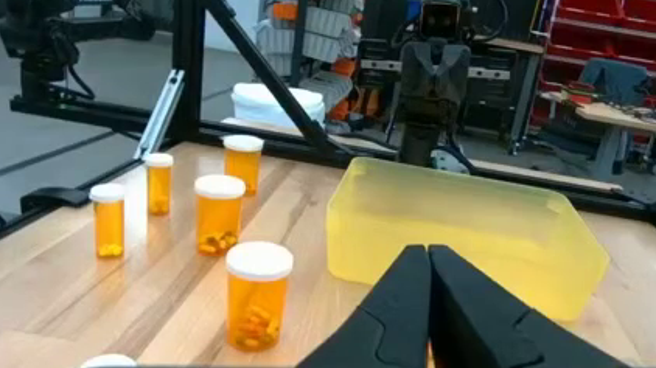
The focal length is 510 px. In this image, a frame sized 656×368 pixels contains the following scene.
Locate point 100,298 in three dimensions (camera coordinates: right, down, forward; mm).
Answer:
(-173, 88, 402)

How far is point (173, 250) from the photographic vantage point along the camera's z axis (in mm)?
483

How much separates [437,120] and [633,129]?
5.573 feet

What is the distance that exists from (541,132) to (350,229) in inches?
117.93

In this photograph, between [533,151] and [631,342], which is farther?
[533,151]

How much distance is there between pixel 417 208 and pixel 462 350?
1.750 feet

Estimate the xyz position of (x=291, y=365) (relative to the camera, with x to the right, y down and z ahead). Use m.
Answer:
(-0.024, 0.126, 0.353)

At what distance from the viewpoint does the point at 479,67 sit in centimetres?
56.1

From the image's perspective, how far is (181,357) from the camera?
0.350 m

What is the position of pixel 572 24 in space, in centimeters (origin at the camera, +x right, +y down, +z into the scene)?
(182.4, -119.3, 356.6)

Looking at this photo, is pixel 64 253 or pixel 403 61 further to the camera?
pixel 403 61

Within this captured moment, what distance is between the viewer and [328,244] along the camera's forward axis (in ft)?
1.491

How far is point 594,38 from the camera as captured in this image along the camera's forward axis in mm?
3586

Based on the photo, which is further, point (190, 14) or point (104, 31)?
point (104, 31)

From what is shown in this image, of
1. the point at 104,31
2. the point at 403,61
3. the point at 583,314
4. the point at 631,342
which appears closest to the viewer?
the point at 631,342

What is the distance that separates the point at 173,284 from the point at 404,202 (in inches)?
11.25

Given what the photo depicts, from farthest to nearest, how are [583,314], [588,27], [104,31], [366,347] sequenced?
1. [588,27]
2. [104,31]
3. [583,314]
4. [366,347]

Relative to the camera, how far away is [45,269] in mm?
432

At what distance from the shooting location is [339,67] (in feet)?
10.094

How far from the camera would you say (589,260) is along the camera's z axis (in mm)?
417

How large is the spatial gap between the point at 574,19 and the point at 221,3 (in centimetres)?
359.4

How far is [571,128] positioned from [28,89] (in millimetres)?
2892

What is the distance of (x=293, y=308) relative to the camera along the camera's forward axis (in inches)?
16.46
